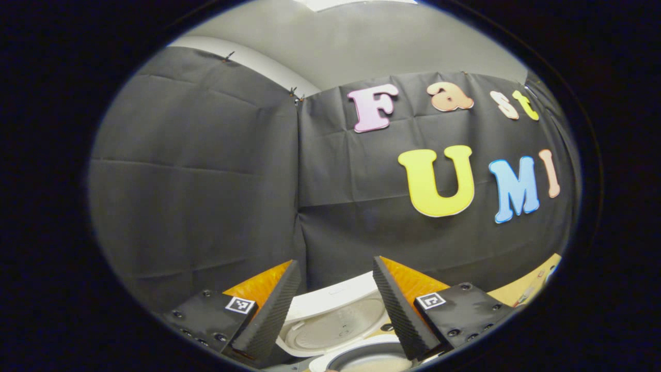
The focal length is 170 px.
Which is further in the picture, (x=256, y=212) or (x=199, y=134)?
(x=256, y=212)

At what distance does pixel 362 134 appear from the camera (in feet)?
2.687

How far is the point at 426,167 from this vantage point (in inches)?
25.22

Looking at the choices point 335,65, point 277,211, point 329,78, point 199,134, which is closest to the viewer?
point 199,134

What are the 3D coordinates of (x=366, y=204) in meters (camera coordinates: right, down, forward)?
(0.154, 0.081, 0.733)

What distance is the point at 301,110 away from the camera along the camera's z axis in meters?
1.049

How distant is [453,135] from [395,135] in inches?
12.16

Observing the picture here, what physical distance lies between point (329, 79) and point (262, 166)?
271.8cm

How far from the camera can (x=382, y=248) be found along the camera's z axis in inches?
26.05

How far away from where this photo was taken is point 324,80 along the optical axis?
242.6 centimetres

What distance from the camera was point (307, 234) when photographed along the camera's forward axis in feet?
2.701

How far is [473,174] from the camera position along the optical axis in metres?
0.546

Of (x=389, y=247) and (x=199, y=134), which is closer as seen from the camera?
(x=199, y=134)

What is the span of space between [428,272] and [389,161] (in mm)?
618

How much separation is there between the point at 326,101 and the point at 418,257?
45.91 inches

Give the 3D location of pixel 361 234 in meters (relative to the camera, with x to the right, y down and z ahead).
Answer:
(0.133, 0.238, 0.713)

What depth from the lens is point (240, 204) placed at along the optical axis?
59.6 centimetres
